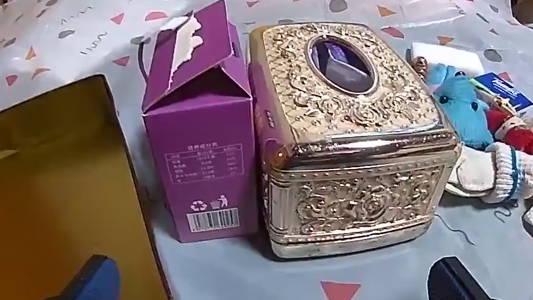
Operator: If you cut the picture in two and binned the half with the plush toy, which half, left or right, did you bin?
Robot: Right.
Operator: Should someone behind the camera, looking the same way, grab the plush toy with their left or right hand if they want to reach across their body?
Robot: Left.
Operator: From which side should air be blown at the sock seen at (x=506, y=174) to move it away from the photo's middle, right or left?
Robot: Left.
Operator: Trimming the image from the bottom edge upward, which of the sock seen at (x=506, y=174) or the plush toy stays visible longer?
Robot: The plush toy.
